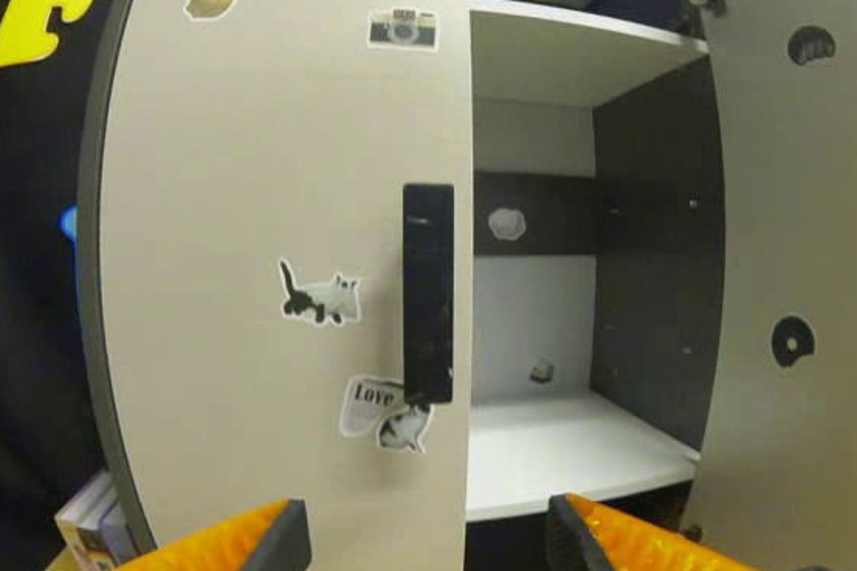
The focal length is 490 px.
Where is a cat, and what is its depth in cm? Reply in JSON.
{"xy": [329, 300], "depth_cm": 31.5}
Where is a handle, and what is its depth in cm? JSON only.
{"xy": [425, 199], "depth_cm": 28.0}
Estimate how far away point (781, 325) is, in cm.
31.3
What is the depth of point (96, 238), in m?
0.284
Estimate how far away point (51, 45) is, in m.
0.569
